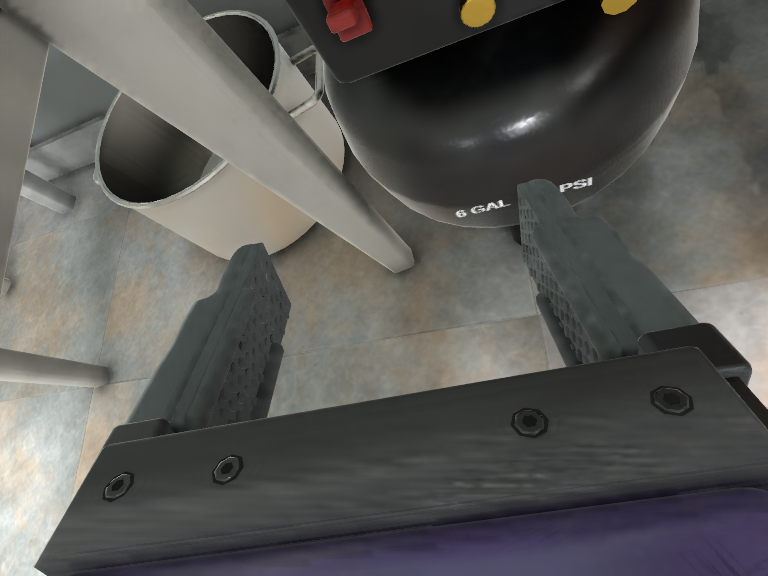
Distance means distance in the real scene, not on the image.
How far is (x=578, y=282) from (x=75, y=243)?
0.90 metres

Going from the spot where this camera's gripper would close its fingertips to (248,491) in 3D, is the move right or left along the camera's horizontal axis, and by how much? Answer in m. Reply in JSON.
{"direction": "left", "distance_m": 0.022}

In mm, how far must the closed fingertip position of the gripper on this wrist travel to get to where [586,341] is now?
72

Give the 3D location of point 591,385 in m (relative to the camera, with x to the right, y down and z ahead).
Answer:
(0.029, 0.013, 0.062)

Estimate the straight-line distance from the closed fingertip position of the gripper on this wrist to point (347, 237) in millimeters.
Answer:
255

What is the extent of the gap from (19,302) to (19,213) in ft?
0.73

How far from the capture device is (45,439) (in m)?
0.64

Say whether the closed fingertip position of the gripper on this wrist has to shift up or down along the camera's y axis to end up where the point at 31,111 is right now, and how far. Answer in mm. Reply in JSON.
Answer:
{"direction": "up", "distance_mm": 54}

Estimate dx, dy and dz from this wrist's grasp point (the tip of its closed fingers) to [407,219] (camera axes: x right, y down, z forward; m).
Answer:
(0.024, -0.068, 0.375)

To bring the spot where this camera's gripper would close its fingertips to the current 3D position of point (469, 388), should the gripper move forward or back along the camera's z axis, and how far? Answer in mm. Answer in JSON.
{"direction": "back", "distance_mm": 87}

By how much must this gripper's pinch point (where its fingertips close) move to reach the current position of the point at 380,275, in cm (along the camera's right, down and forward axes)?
(-0.8, -0.1, 36.3)

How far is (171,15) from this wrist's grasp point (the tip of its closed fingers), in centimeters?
15.1

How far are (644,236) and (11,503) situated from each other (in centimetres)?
86.6

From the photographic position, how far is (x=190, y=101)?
231 millimetres

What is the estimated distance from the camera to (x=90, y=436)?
610 millimetres

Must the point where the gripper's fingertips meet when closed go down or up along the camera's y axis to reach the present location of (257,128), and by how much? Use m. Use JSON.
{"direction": "up", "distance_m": 0.079}

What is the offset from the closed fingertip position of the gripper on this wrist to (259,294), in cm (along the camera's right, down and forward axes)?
(-4.2, 1.5, -1.5)

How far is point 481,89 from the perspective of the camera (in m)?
0.29

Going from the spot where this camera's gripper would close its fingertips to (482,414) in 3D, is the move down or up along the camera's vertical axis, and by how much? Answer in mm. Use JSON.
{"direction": "down", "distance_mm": 31}

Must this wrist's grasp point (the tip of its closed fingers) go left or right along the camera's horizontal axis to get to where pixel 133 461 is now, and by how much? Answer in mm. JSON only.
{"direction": "left", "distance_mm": 43}
